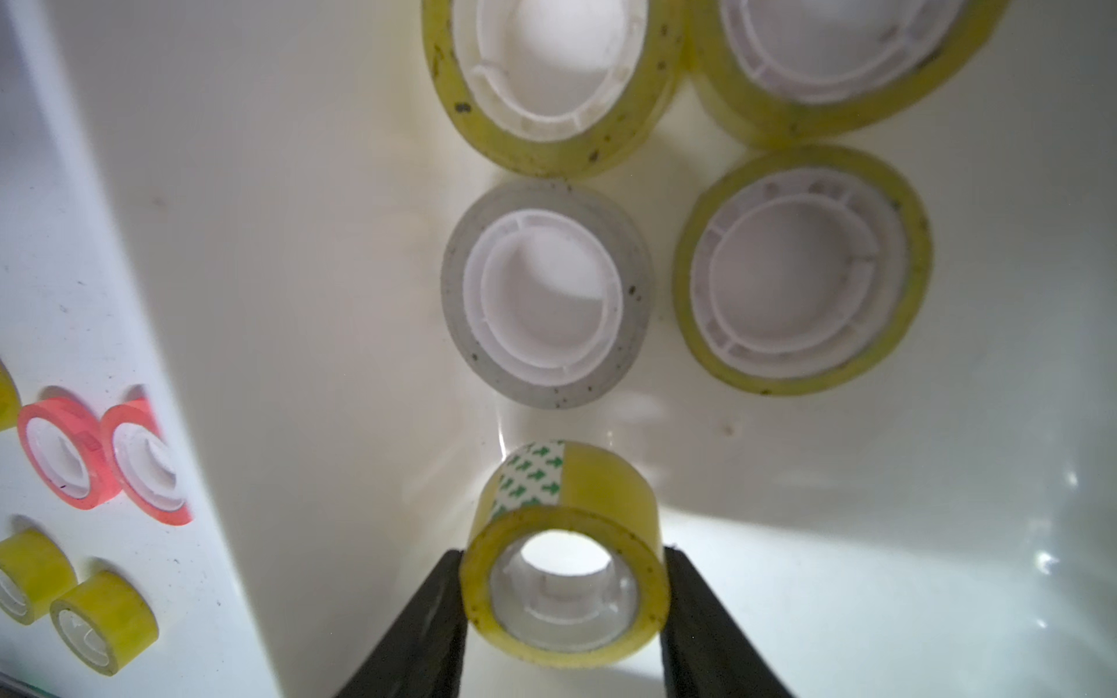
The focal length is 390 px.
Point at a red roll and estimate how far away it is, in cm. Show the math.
Location: (137, 454)
Opposite edges: (119, 404), (161, 522)
Size in pixels = √((161 − 119)² + (522 − 404)²) = 125 px
Real size ≈ 5.2 cm
Distance = focal length × real size ÷ size in pixels = 390 × 5.2 ÷ 125 = 16.2 cm
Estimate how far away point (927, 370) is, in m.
0.084
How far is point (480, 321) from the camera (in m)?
0.088
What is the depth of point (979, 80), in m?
0.070
